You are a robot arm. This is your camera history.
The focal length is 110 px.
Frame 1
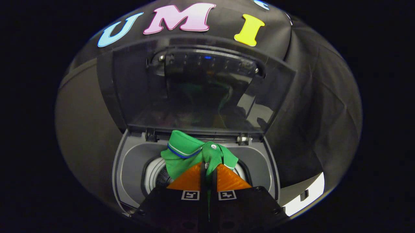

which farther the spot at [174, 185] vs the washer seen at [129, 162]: The washer seen at [129, 162].
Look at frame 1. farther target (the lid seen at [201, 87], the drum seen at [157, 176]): The drum.
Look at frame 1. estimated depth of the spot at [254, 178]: 25.7 cm.
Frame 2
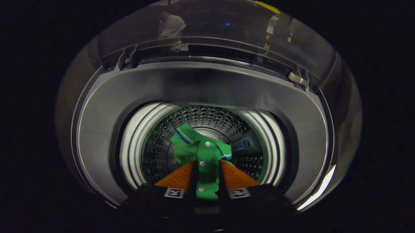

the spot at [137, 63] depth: 9.1 cm.
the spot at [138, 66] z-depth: 8.8 cm.
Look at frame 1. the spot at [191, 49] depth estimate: 12.7 cm.
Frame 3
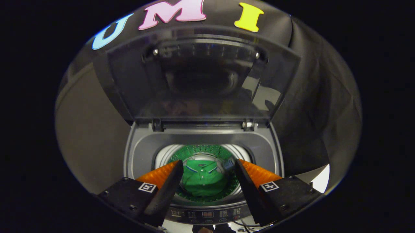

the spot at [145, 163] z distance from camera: 22.7 cm.
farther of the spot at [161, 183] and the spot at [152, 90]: The spot at [152, 90].
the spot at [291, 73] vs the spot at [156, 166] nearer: The spot at [291, 73].
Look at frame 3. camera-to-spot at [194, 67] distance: 15.2 cm.
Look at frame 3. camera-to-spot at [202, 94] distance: 19.9 cm.
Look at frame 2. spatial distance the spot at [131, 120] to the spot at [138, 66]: 11.1 cm.
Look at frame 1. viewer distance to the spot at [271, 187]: 20.2 cm.
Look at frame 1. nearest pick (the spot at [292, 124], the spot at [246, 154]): The spot at [246, 154].
